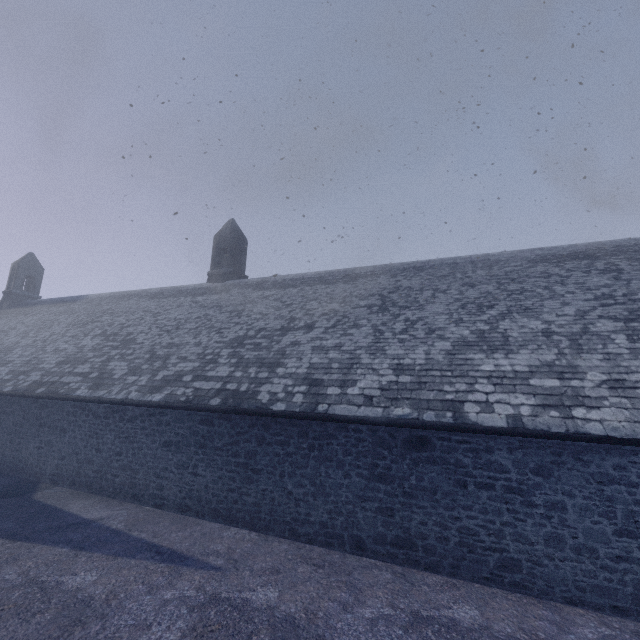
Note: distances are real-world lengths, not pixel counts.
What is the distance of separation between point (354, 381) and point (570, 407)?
178 inches

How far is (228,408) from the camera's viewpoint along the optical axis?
28.0 ft

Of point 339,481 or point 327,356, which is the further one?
point 327,356

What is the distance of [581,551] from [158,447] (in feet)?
33.0

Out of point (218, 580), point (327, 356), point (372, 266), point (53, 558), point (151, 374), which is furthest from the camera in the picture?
point (372, 266)

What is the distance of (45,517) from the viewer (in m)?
8.18

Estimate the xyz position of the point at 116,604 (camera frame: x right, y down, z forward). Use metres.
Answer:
(-3.27, 4.57, 5.14)

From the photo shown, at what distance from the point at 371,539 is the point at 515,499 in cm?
301

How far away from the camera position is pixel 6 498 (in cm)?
934

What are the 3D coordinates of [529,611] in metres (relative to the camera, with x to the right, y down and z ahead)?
(3.48, 4.85, 5.32)

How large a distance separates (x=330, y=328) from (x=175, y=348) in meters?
6.22

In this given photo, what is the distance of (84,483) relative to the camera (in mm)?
10164

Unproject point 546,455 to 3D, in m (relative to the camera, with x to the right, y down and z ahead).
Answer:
(4.27, 2.56, 6.04)

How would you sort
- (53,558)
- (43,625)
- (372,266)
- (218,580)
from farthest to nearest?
(372,266) → (53,558) → (218,580) → (43,625)

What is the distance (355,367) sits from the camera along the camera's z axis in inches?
347

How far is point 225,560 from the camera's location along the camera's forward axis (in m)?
6.51

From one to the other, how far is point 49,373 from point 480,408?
15520mm

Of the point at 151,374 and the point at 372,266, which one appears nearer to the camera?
the point at 151,374

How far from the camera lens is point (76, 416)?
10.9 m

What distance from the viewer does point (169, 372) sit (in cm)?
1085

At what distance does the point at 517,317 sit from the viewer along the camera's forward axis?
9.06 meters

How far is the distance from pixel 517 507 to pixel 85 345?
16.9 metres

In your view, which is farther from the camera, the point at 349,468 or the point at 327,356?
the point at 327,356
